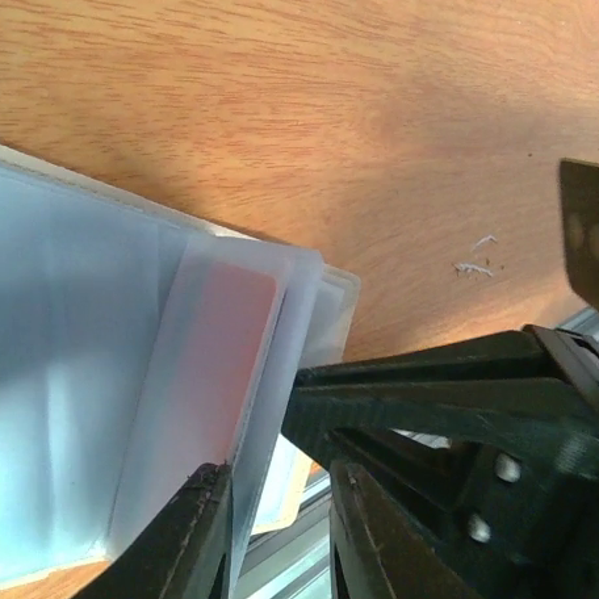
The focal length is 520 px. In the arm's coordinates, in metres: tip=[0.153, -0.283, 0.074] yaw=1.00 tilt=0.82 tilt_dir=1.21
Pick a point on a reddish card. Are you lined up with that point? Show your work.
Reddish card: pixel (214, 355)
Where the gripper would land if lowered straight down: (109, 385)
Error right in the image ≈ 0.014 m
Error up in the image ≈ 0.013 m
Image right, in the arm's axes = (cos(yaw), sin(yaw)) = (cos(1.00), sin(1.00)) = (0.540, 0.841)
Image up, in the arm's axes = (-sin(yaw), cos(yaw)) = (-0.841, 0.540)
Move = error right * image right + error up * image up = 0.014 * (0.540, 0.841) + 0.013 * (-0.841, 0.540) = (-0.003, 0.019) m
Goal = tip + move = (0.153, -0.283) + (-0.003, 0.019) = (0.150, -0.264) m
Length of the move = sqrt((-0.003)^2 + 0.019^2) = 0.019 m
Lined up (within 0.02 m)? 0.019 < 0.02, so yes
